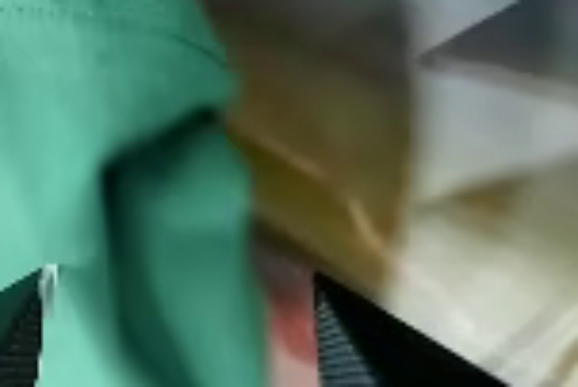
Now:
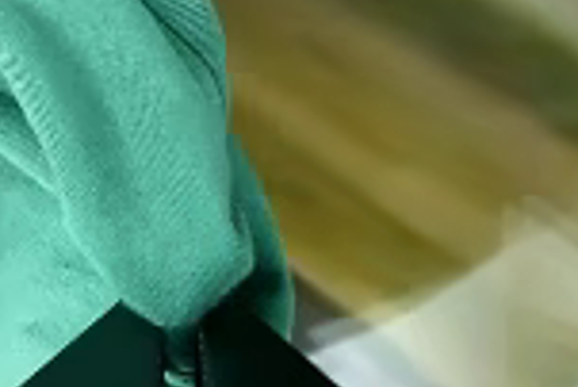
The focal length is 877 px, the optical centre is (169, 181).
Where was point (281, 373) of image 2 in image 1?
on the gripper
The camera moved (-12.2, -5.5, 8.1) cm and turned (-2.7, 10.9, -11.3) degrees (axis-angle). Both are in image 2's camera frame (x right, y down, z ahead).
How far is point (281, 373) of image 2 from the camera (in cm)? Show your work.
Match in image 1: it moves with the camera, so can't triangulate
Estimated depth: about 12.2 cm
